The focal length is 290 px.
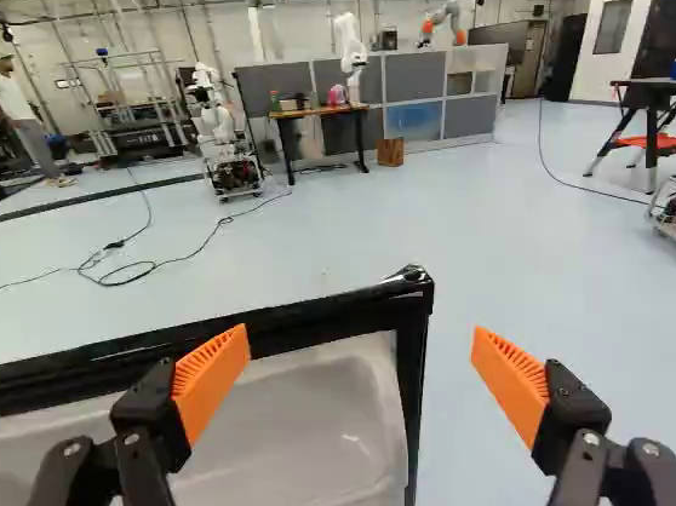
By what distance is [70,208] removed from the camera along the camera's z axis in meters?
3.44

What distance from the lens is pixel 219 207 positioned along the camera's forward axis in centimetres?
294.4

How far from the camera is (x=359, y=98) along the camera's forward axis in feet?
11.49

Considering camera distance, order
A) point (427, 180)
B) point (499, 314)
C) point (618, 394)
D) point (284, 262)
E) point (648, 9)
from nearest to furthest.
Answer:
point (618, 394) < point (499, 314) < point (284, 262) < point (427, 180) < point (648, 9)

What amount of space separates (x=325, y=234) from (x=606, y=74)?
8243mm

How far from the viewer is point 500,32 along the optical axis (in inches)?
264.46

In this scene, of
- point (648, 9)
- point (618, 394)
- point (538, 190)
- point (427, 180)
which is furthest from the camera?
point (648, 9)

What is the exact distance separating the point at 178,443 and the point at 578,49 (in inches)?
389.23

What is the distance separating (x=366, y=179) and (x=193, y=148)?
3620 millimetres

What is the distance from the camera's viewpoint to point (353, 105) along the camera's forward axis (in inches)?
121.82

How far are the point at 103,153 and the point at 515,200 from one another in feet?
19.61

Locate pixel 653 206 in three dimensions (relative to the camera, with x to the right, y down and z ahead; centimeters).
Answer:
(205.2, -30.8, 169.3)

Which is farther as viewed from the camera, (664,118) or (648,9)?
(648,9)

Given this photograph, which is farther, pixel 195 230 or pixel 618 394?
pixel 195 230

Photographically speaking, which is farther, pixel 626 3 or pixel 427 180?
pixel 626 3

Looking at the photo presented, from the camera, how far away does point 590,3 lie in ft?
20.00

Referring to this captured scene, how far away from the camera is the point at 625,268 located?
1.43 metres

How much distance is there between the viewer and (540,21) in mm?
6667

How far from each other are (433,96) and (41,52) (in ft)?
23.91

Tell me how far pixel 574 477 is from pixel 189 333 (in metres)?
0.22

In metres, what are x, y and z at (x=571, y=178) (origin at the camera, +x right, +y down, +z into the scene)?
(2.238, -0.716, 2.614)

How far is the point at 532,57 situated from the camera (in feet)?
22.95

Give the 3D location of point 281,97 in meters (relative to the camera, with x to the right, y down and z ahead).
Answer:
(-0.587, -1.648, 3.212)
